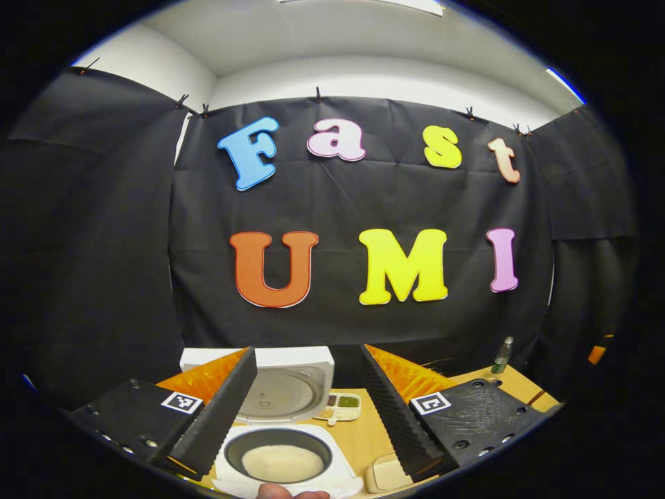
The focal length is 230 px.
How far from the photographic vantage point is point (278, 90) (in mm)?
771

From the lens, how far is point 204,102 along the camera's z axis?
2.396 ft

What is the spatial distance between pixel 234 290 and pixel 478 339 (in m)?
1.022

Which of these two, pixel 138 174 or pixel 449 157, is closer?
pixel 138 174

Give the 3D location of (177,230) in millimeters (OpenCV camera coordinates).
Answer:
(-591, -86, 697)

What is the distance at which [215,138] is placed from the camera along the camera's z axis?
74.8 centimetres

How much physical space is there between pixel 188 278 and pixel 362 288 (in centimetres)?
64.3

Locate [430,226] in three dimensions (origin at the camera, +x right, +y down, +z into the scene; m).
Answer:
(0.370, -0.099, 0.773)

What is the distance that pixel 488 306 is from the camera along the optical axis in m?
0.727

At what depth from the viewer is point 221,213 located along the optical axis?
74.6 cm

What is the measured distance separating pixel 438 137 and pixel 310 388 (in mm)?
1030

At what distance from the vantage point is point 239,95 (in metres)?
0.762

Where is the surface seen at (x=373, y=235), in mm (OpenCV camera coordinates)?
(146, -54, 768)

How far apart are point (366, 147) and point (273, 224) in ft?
1.609

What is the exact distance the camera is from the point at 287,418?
295mm

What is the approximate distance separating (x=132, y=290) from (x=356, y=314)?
2.603ft

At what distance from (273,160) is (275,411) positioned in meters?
0.874

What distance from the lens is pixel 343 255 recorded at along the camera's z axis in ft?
2.505

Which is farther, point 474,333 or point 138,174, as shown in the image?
point 474,333

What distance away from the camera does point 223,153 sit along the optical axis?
755 millimetres
